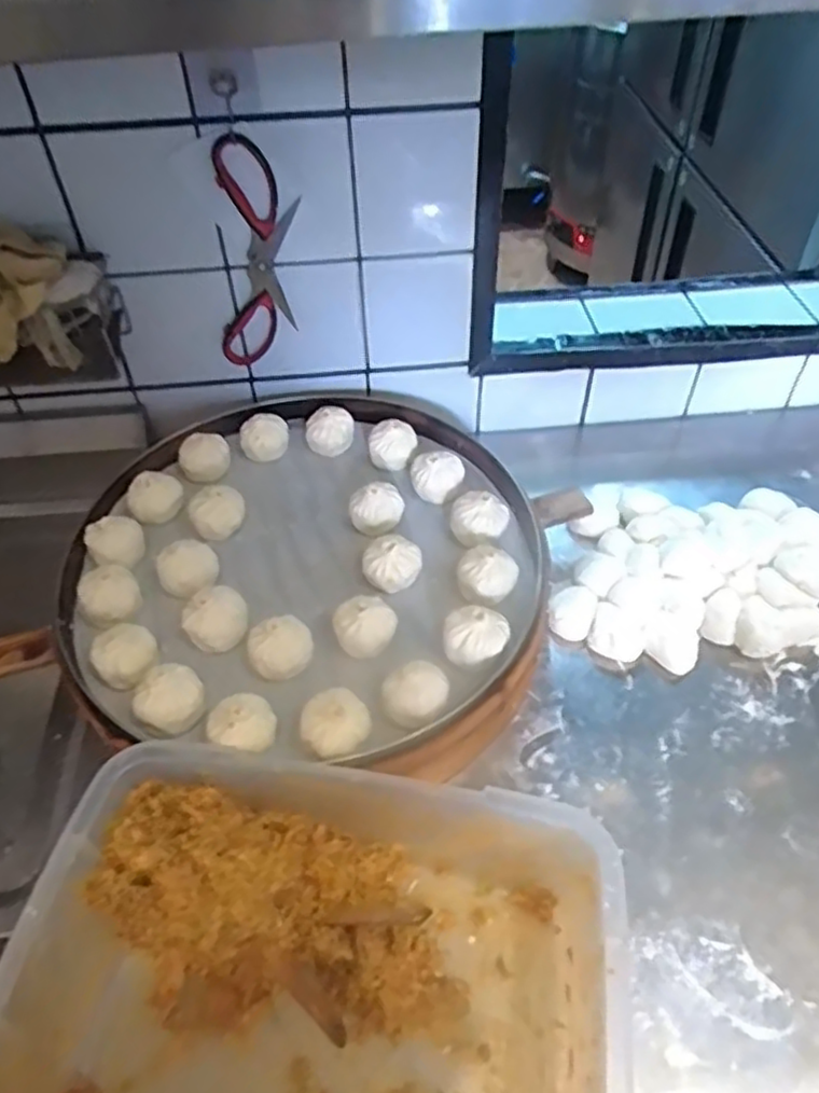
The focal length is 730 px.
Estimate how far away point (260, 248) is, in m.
0.82
